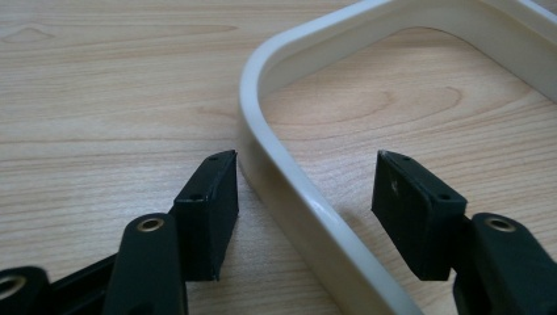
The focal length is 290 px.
Between the surface at column 229, row 93 and the surface at column 281, row 41, the greater distance from the camera belongs to the surface at column 229, row 93.
Looking at the surface at column 461, row 61 and the surface at column 314, row 93, the camera sits closer to the surface at column 314, row 93.
The scene depth at the surface at column 410, row 127 is 14 cm.
Measured point to point, the surface at column 410, row 127 and the surface at column 281, row 41 are 8 cm apart.
From where the picture was taken, the surface at column 59, row 71 is about 13 cm away.
The camera's distance to the surface at column 476, row 64 comes out to 17 cm.
distance from the surface at column 314, row 93 to the surface at column 461, row 61 is roughly 10 cm
